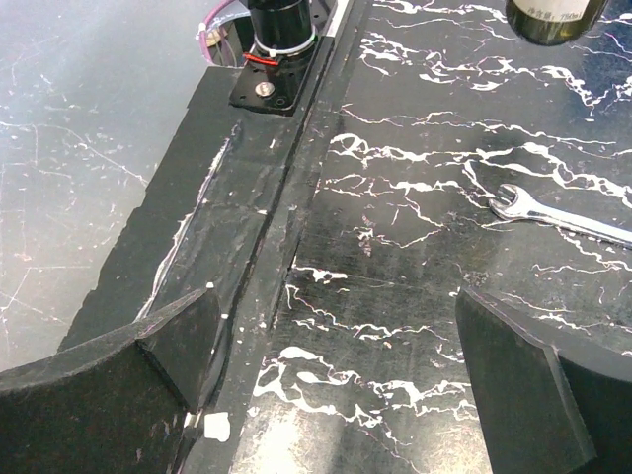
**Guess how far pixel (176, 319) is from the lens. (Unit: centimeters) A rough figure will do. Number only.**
11

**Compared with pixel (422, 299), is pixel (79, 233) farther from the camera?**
Yes

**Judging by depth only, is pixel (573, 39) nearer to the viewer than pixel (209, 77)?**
Yes

